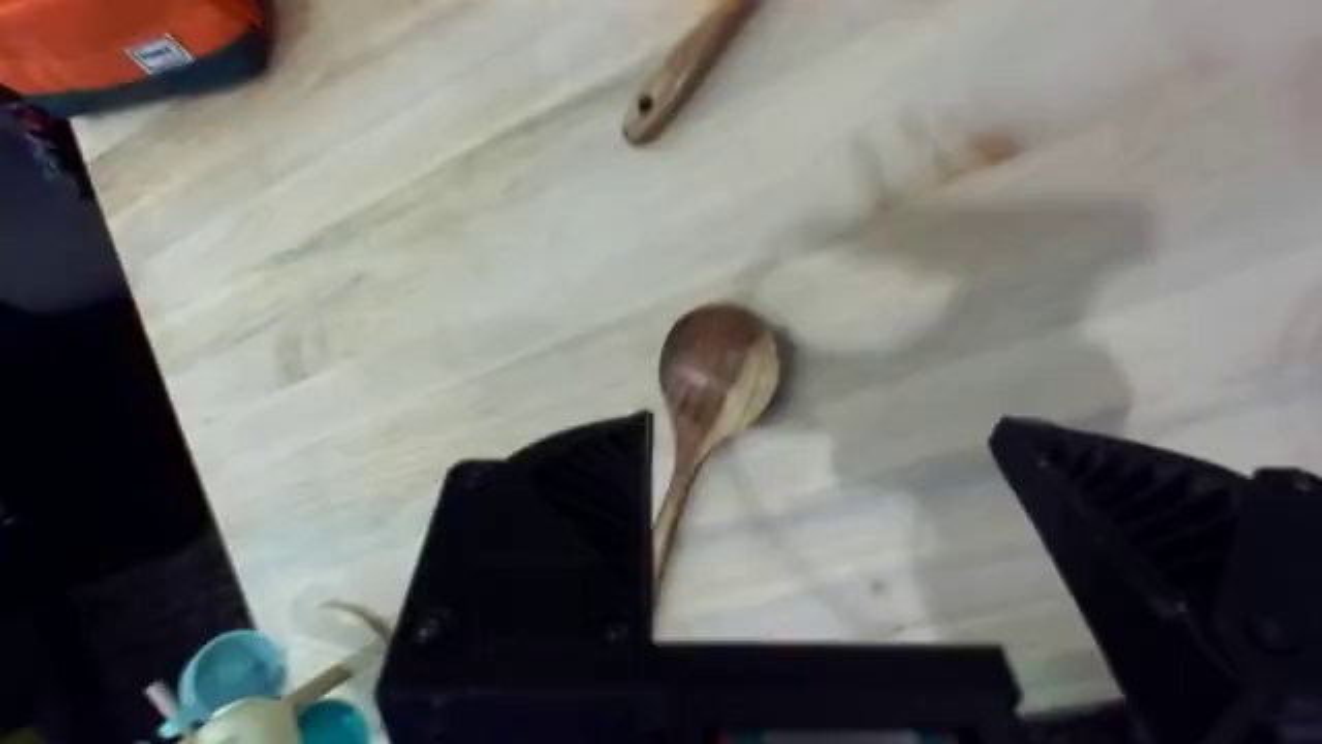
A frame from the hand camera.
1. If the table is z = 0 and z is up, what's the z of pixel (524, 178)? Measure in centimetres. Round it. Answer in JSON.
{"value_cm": 0}
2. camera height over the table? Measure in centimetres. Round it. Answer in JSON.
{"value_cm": 43}
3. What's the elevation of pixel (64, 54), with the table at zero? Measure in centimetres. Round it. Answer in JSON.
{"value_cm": 6}
